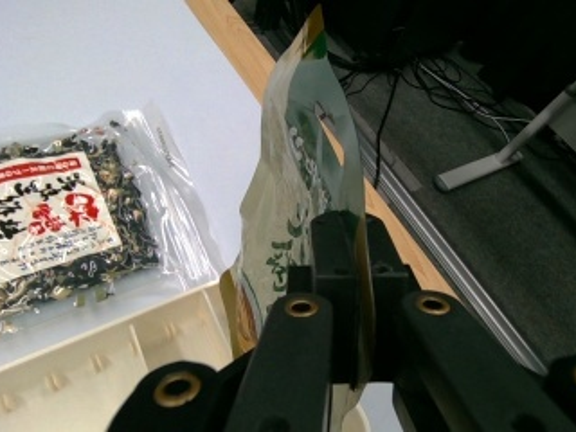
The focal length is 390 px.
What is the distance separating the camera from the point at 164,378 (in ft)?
0.19

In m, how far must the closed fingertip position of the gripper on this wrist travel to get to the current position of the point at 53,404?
0.25

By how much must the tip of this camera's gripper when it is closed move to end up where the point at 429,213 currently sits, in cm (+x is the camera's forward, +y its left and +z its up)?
(125.4, -48.8, 1.6)

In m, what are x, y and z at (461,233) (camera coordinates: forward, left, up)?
(1.357, -0.619, -0.061)

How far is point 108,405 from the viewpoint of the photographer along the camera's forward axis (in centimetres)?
26.4

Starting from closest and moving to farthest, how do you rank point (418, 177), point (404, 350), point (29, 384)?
point (404, 350), point (29, 384), point (418, 177)

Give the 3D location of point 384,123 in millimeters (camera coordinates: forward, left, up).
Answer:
(1555, -389, 373)

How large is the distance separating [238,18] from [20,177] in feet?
1.21

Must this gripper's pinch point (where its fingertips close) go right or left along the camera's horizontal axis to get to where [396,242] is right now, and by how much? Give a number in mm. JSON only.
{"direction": "right", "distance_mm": 104}

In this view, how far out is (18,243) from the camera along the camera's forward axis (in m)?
0.29

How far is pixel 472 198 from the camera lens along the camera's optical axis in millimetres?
1459

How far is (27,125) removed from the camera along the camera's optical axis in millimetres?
362

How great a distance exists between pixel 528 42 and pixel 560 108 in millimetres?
554

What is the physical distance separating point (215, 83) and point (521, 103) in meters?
1.89

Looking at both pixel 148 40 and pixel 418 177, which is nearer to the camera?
pixel 148 40

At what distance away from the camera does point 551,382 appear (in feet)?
0.18

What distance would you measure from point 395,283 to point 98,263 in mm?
279

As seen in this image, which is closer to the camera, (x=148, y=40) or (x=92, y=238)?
(x=92, y=238)

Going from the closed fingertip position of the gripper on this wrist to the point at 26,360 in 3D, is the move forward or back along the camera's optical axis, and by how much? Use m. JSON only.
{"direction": "forward", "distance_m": 0.113}

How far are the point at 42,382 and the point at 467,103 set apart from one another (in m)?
1.92

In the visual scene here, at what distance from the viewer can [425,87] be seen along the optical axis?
5.805 feet

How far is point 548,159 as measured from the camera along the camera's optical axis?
1.72 m

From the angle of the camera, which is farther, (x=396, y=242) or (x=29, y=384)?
(x=396, y=242)

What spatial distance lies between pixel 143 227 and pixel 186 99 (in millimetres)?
170

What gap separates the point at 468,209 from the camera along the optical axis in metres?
1.42

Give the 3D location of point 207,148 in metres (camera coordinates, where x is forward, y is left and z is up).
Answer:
(0.401, 0.080, 0.068)

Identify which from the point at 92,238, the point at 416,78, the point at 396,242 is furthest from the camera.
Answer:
the point at 416,78
